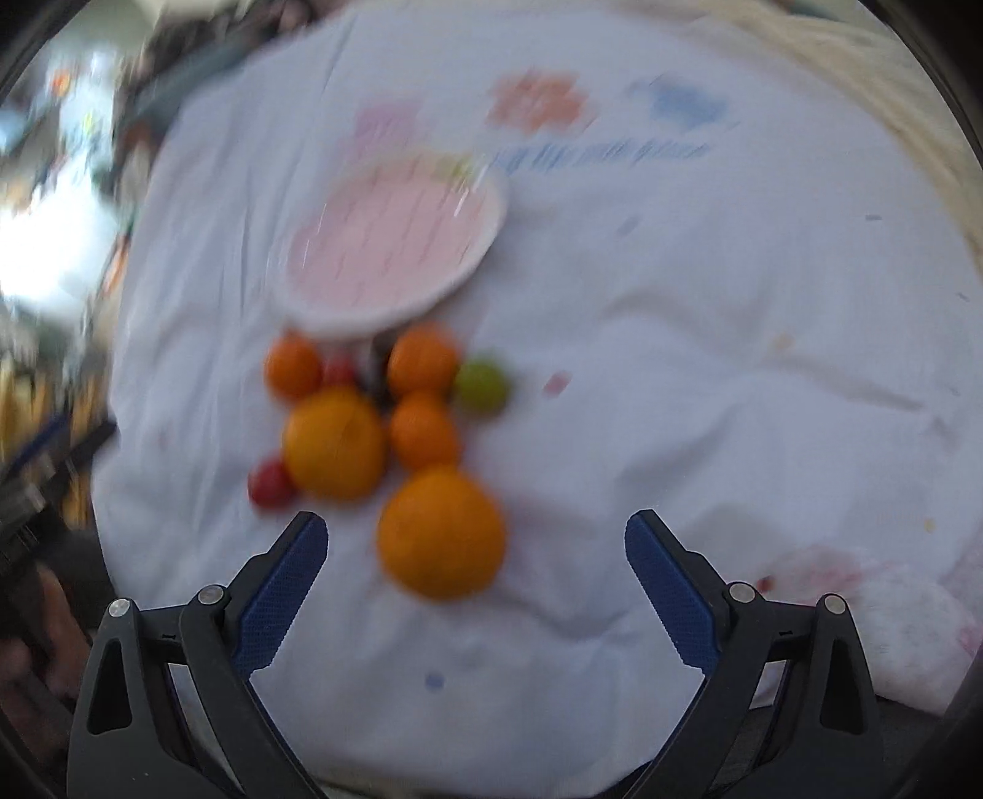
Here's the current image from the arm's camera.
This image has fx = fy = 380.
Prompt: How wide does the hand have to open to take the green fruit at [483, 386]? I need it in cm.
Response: roughly 3.0 cm

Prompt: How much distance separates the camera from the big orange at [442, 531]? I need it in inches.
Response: roughly 5.8 in

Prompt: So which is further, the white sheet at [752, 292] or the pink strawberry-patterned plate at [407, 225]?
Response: the pink strawberry-patterned plate

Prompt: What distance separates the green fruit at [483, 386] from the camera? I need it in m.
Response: roughly 0.199 m

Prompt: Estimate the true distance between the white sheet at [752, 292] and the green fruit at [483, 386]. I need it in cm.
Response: roughly 19.1 cm

